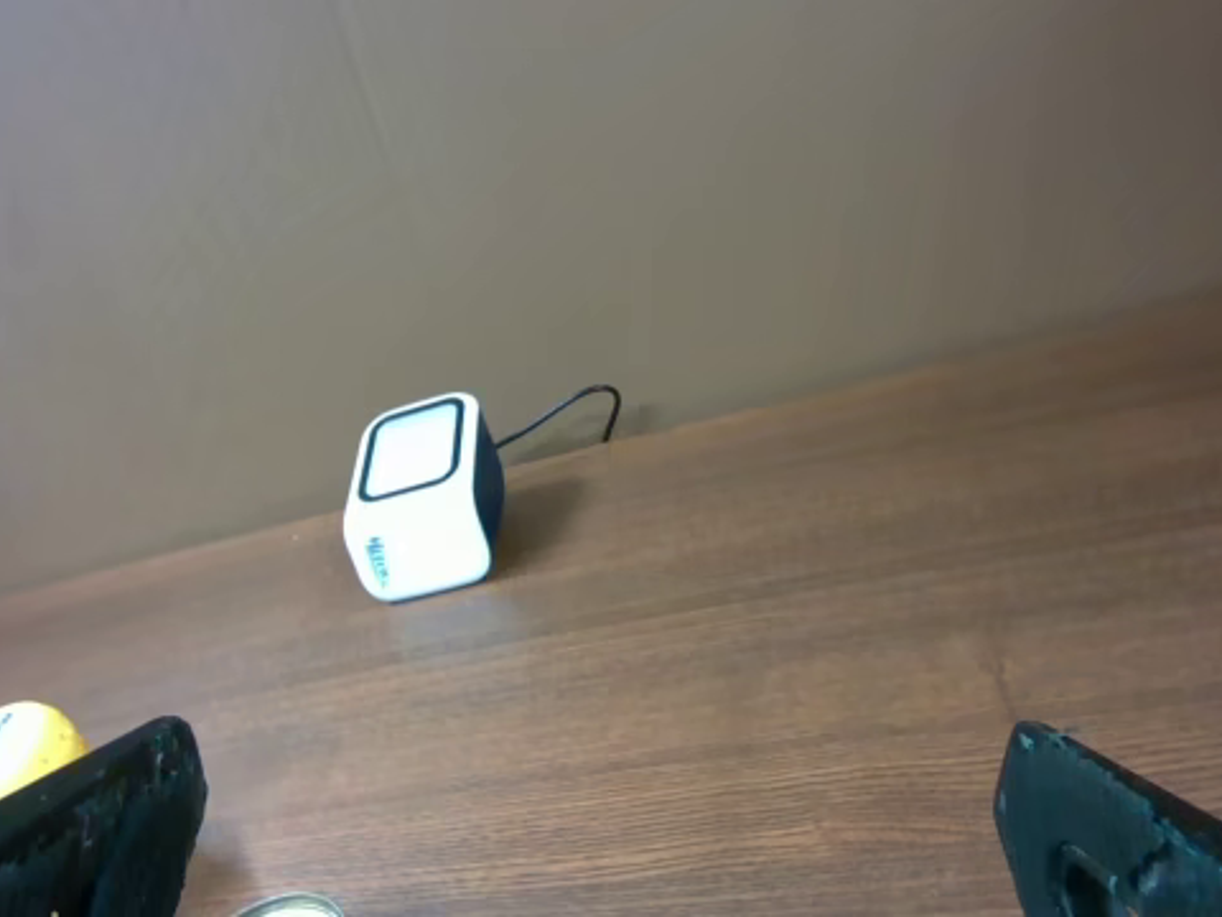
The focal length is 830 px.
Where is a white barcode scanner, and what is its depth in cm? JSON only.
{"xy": [431, 485], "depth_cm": 51.2}
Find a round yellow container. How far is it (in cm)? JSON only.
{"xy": [16, 742], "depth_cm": 33.7}
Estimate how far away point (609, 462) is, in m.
0.615
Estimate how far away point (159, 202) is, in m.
0.609
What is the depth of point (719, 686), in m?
0.369
